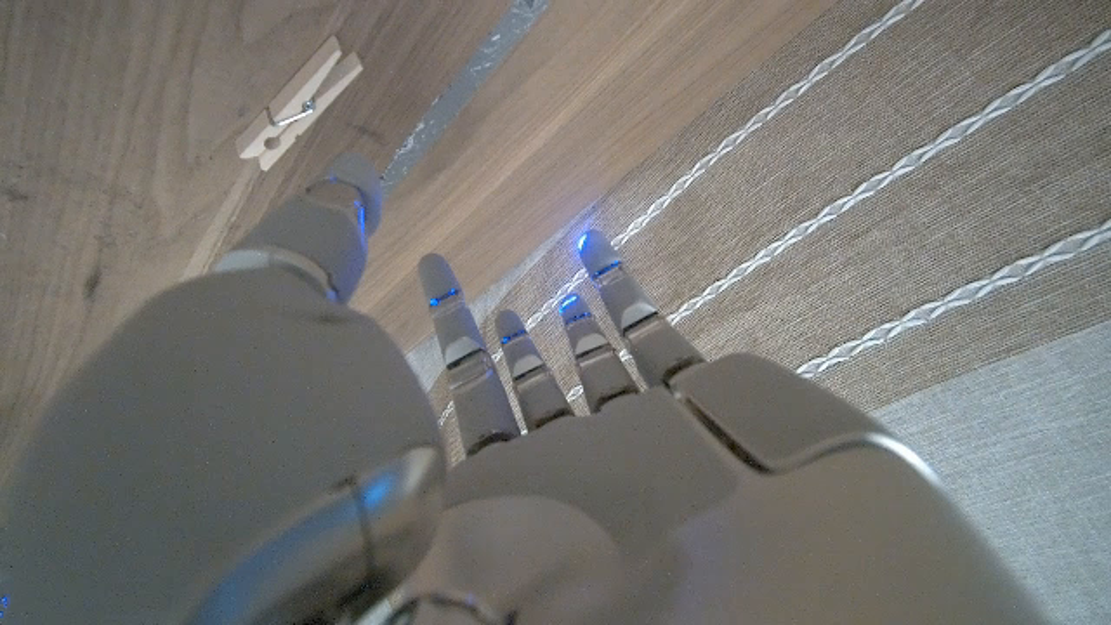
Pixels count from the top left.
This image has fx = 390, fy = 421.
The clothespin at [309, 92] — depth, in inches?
7.1 in

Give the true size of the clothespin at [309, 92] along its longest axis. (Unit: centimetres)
6.4 cm

